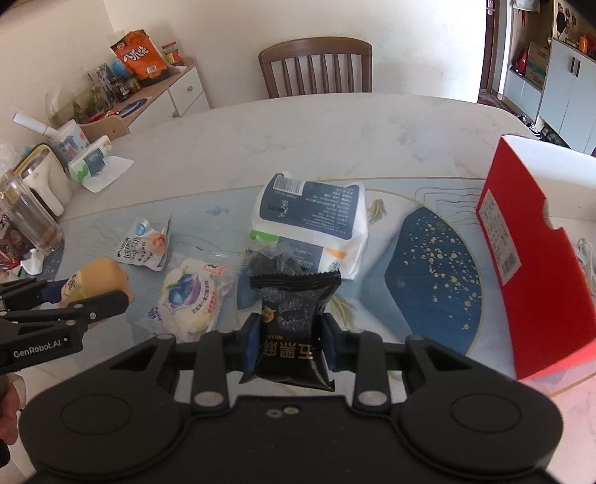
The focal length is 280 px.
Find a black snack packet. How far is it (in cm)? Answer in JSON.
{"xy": [292, 301], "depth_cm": 13.4}
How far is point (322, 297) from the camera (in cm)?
13.5
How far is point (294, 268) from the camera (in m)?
0.239
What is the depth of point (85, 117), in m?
0.650
